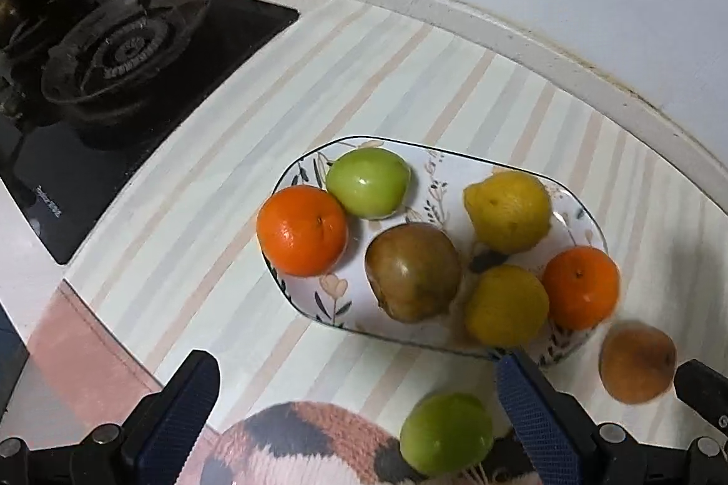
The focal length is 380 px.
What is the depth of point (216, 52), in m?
0.386
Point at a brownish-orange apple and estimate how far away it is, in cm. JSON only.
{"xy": [636, 364], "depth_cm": 21.2}
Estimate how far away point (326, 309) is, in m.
0.264
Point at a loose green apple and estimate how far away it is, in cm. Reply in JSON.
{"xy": [446, 434], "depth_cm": 20.4}
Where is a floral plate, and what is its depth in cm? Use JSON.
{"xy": [313, 288], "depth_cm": 27.6}
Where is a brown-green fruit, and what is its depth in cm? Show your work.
Pixel: (413, 272)
Edges: (401, 225), (432, 318)
Apparent size = √((432 − 401)² + (318 − 225)²) = 98 px
Real size ≈ 6.2 cm
Depth = focal length × real size ÷ apparent size = 380 × 6.2 ÷ 98 = 24.0 cm
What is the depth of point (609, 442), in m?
0.062
